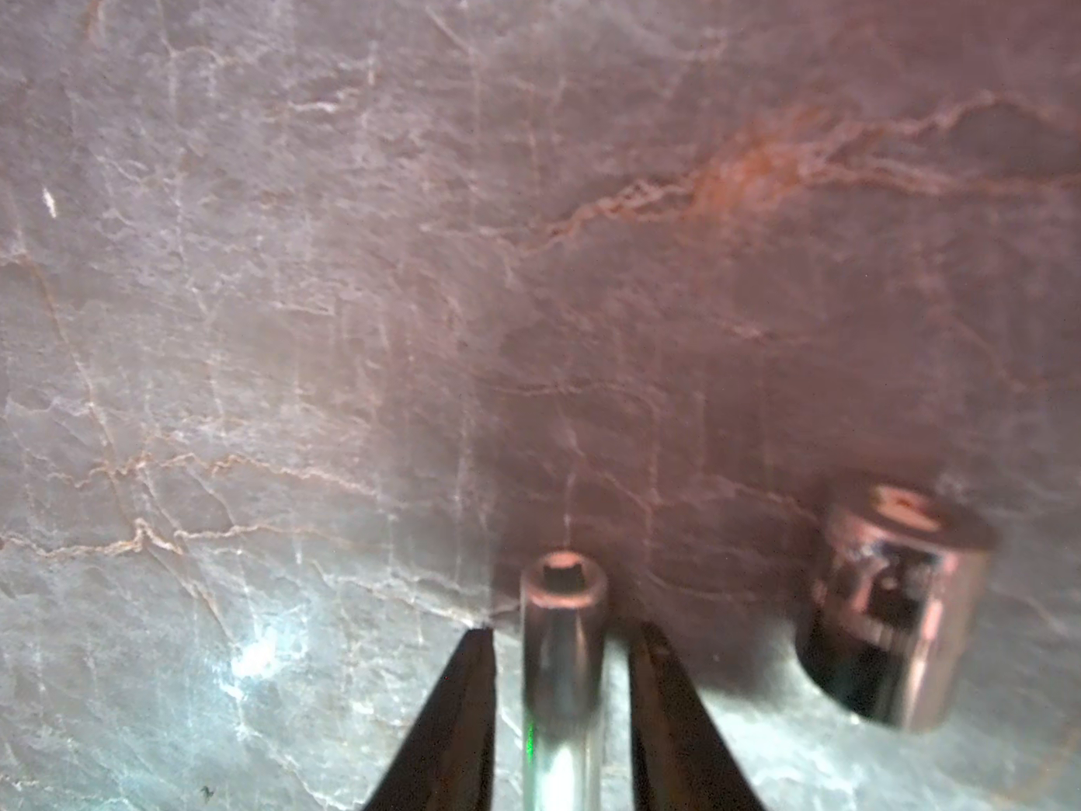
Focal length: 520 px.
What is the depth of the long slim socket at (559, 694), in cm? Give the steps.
Actual span ≈ 1.3 cm
Endpoints: (523, 694), (602, 694)
Apparent span = 602 − 523 = 79 px
Depth = focal length × actual span / apparent span = 520 × 1.3 / 79 = 8.6 cm
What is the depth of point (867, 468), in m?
0.079
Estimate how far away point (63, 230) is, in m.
0.114
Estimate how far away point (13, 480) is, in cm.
13.6
